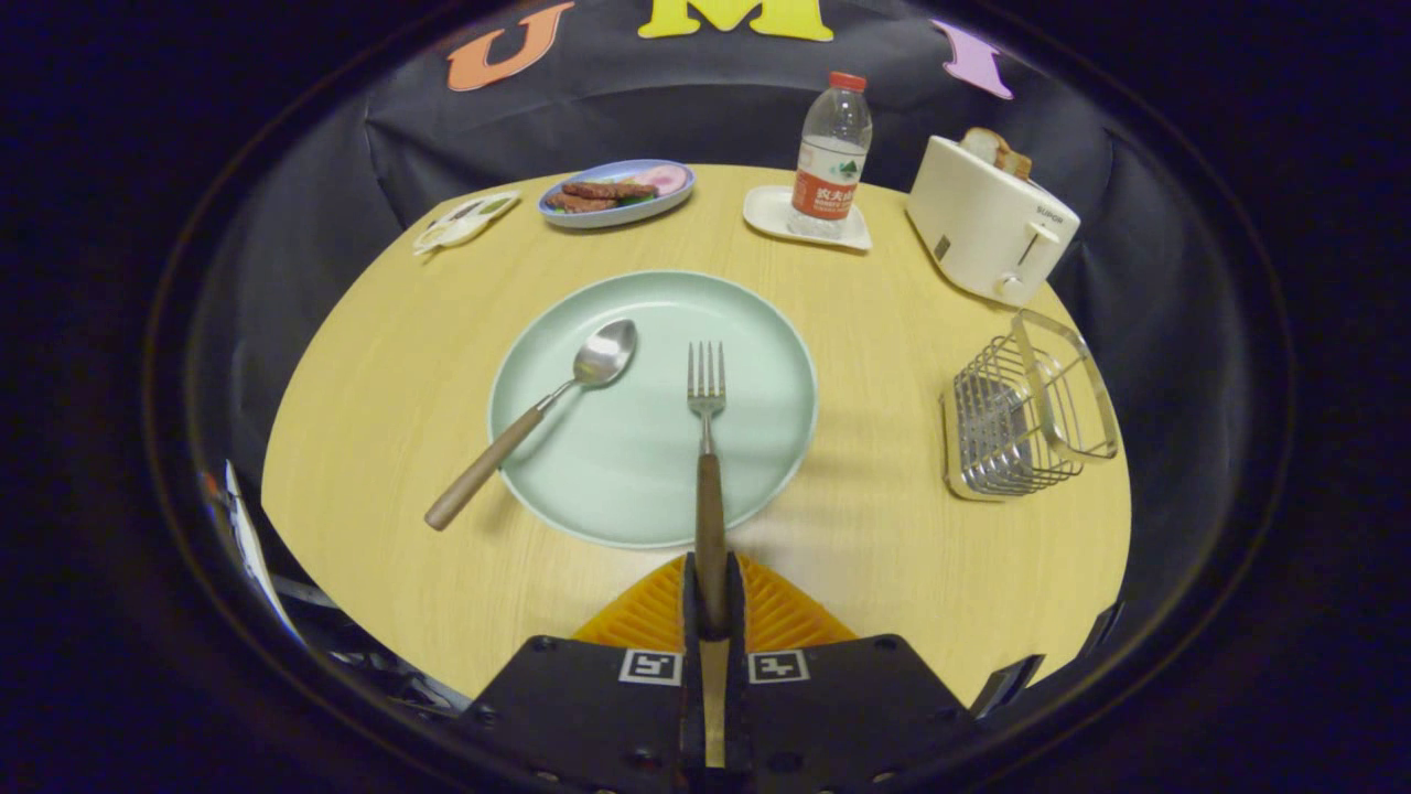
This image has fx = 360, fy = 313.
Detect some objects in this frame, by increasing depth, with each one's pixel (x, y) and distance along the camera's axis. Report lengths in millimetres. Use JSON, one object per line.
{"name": "light green plate", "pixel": [615, 464], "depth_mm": 197}
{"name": "spoon with wooden handle", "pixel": [609, 351], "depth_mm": 230}
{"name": "white square plate", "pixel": [767, 210], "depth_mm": 351}
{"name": "blue oval plate", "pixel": [620, 170], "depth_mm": 399}

